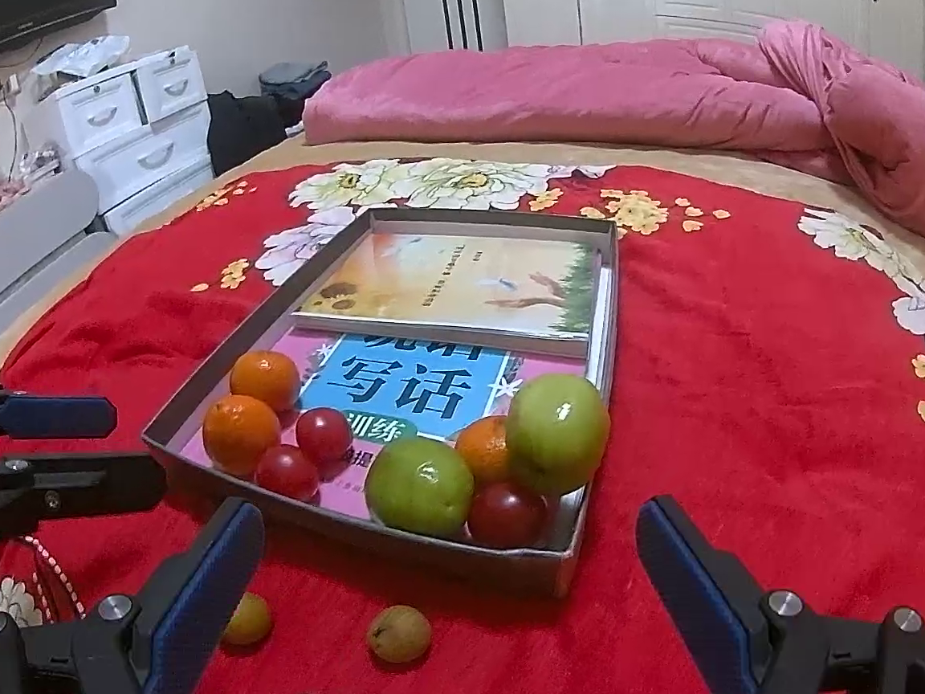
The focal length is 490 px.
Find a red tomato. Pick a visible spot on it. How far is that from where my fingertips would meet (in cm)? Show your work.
Where the fingertips would meet: at (457, 499), depth ≈ 12.9 cm
Red tomato: at (507, 512), depth ≈ 17.9 cm
Forward = object depth − fingertip depth = 17.9 − 12.9 = 5.0 cm
Right of the fingertips ≈ 1.9 cm
Down from the fingertips ≈ 2.0 cm
Distance = √(forward² + right² + down²) = √(5.0² + 1.9² + 2.0²) = 5.7 cm
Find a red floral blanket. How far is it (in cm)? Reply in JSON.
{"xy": [780, 444], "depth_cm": 21.4}
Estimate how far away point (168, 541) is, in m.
0.208
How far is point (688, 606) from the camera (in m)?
0.081
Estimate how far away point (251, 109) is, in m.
1.485
